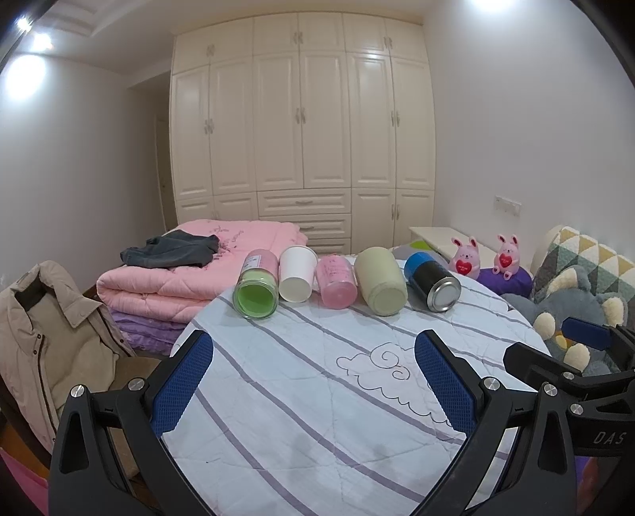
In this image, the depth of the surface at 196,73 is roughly 153 cm.
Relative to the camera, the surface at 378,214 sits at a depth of 206 cm.
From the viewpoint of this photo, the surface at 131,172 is 237 cm away.
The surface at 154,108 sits 255 cm from the camera.
